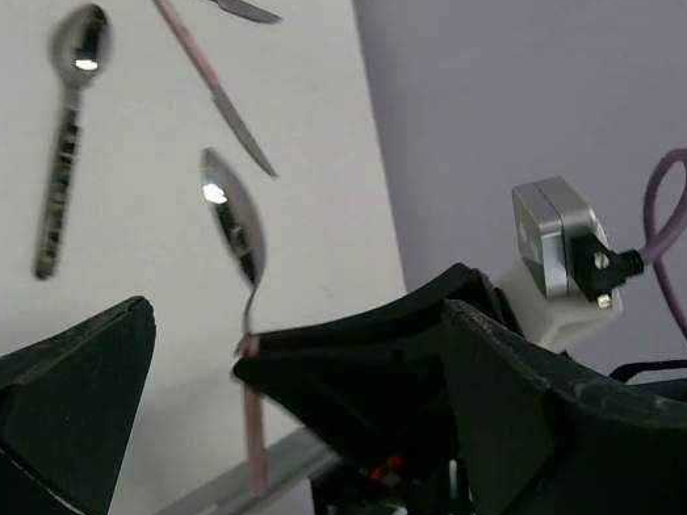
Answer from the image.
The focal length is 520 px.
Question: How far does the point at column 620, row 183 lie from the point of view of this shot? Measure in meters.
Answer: I'd estimate 0.719 m.

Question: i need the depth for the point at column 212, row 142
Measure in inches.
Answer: 19.8 in or so.

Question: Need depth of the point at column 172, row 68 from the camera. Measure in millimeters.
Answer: I'd say 473 mm.

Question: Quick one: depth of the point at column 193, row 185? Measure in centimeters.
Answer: I'd estimate 47.5 cm.

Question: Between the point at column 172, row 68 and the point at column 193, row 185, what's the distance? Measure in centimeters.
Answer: The distance is about 11.2 cm.

